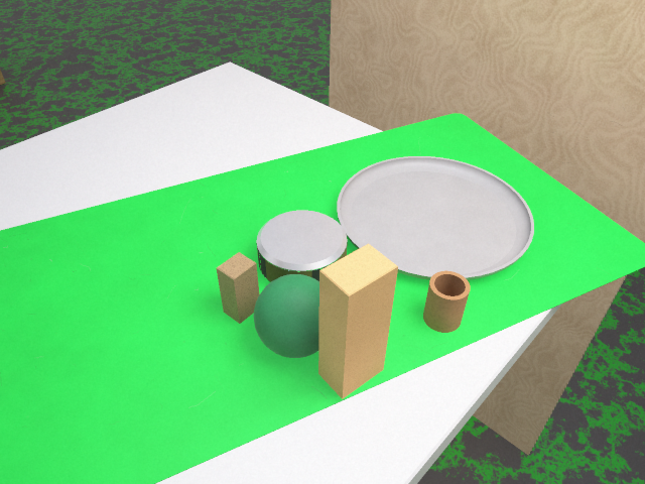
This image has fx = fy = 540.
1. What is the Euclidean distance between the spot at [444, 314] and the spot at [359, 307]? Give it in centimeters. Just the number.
13
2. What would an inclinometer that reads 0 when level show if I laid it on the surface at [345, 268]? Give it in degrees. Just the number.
0
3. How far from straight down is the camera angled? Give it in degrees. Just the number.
48
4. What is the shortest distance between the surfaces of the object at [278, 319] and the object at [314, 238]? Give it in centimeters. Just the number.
2
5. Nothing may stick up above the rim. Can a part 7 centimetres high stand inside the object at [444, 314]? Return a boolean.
false
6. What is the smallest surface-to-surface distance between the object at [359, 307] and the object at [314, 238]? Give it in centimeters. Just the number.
7
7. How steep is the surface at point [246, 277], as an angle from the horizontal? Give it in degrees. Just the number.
89
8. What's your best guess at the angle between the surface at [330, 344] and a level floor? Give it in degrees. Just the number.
90
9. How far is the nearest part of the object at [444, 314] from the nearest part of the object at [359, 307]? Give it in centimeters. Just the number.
6
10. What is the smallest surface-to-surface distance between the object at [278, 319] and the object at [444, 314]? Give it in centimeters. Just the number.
8
